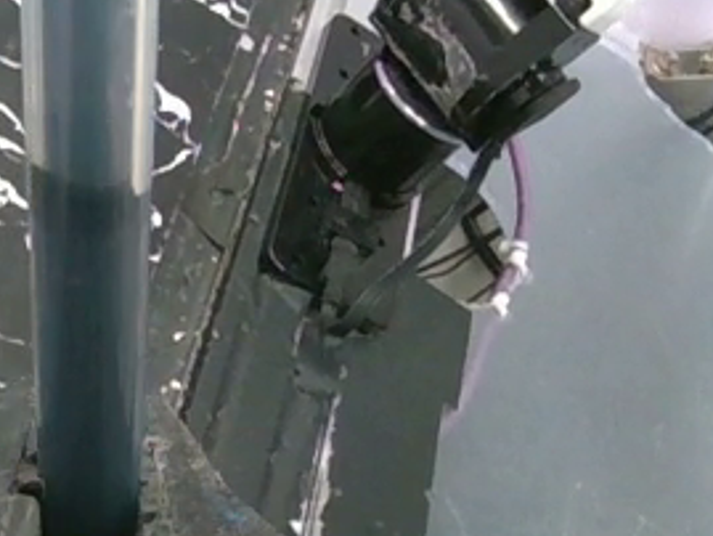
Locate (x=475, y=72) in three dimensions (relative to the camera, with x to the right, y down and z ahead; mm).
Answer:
(48, -83, 508)

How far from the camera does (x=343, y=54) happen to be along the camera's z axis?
644 mm

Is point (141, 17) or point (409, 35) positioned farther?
point (409, 35)

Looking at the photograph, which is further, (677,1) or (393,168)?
(677,1)

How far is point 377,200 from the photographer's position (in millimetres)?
591

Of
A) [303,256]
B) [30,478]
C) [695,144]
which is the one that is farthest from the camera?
[695,144]

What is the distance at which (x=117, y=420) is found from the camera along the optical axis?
0.099 m

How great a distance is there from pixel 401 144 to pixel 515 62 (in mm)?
83

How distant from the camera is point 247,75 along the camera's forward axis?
1.968ft

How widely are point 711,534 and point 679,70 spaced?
361 mm

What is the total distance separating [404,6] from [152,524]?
0.442 meters

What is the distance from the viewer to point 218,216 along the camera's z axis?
1.754ft

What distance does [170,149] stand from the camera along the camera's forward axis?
1.759 ft

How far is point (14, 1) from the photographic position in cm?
52.4

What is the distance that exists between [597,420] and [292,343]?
0.185 meters

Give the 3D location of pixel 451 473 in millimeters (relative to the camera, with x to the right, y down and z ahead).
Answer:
(40, 92, 536)

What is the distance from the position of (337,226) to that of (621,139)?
288 mm

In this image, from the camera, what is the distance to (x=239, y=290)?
51.7 centimetres

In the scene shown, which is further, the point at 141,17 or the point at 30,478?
the point at 30,478

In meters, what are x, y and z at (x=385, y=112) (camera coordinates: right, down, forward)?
(0.011, -0.074, 0.561)

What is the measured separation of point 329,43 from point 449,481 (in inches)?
10.00

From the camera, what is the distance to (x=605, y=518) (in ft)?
1.918

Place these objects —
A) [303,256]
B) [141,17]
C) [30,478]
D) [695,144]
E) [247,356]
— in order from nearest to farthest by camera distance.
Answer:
1. [141,17]
2. [30,478]
3. [247,356]
4. [303,256]
5. [695,144]
